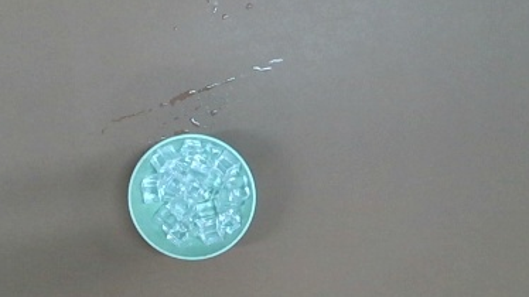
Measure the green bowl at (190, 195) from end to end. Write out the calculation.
Real size ≈ 13.5 cm
Endpoints: (128, 196), (256, 196)
Apparent size = 256 - 128 = 128 px
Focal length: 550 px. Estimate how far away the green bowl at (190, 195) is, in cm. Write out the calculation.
Distance = focal length · real size / apparent size = 550 · 13.5 / 128 = 58.0 cm
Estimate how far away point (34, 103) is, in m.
0.612
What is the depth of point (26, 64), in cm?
60.6
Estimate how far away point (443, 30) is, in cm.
60.9
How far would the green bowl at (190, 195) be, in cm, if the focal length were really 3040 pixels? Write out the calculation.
Distance = focal length · real size / apparent size = 3040 · 13.5 / 128 = 320.6 cm
